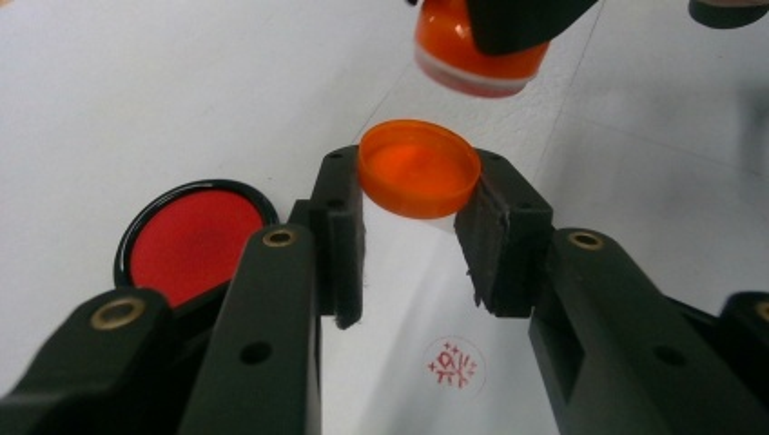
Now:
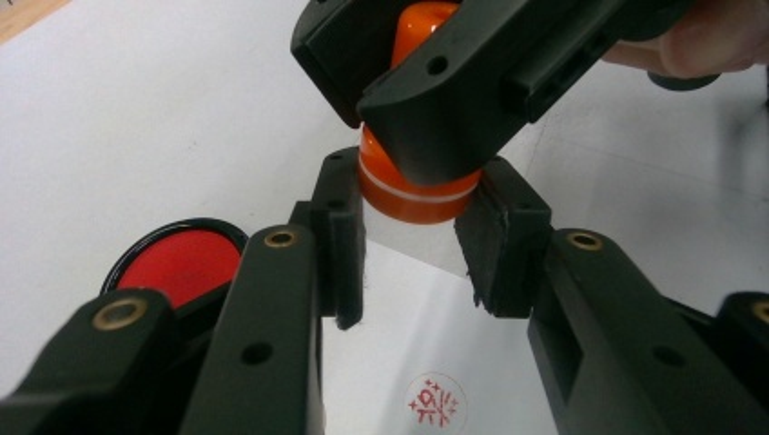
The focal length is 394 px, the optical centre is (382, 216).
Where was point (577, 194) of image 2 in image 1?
[596, 171]
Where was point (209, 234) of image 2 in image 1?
[228, 194]
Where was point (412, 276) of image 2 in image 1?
[431, 244]
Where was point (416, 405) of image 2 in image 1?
[435, 366]
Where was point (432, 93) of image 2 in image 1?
moved
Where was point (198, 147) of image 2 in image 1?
[215, 112]
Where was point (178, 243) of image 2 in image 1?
[197, 202]
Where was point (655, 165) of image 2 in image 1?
[673, 147]
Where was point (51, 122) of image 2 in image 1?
[64, 81]
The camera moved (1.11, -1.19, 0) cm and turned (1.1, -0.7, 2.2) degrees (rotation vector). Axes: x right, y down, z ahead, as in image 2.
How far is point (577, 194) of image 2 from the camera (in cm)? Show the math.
Same point in image 1: (596, 171)
Lens distortion: small
Without the rotation = (596, 171) rotated by (-1.1, 0.7, -2.2) degrees = (600, 170)
Shift in y = 170 - 194 = -24 px
Pixels from centre = 170 - 216 = -46 px
Depth = (focal length × move down - pixels from centre × move ahead) / shift = (394 × (-1.19) - (-46) × 0) / (-24) = (-468.86 - 0) / (-24) = -468.86 / (-24) = 19.5 cm
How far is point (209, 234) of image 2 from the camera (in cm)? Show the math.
Same point in image 1: (228, 194)
Lens distortion: small
Without the rotation = (228, 194) rotated by (-1.1, 0.7, -2.2) degrees = (233, 207)
Shift in y = 207 - 234 = -27 px
Pixels from centre = 207 - 216 = -9 px
Depth = (focal length × move down - pixels from centre × move ahead) / shift = (394 × (-1.19) - (-9) × 0) / (-27) = (-468.86 - 0) / (-27) = -468.86 / (-27) = 17.4 cm
